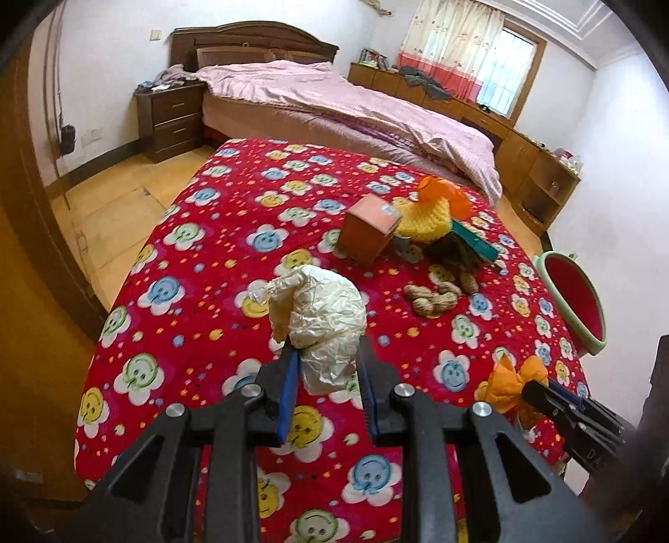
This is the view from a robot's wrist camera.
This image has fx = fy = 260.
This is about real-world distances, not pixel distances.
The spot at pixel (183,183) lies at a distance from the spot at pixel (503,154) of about 3237 millimeters.
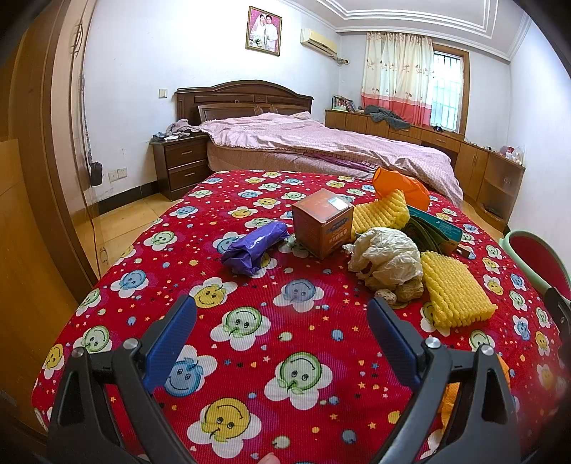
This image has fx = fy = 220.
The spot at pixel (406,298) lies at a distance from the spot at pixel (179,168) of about 1840 millimeters.
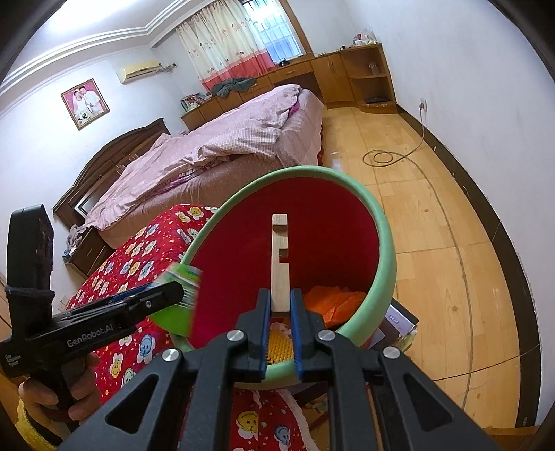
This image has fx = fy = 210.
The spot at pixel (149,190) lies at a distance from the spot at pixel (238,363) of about 1274 millimeters.
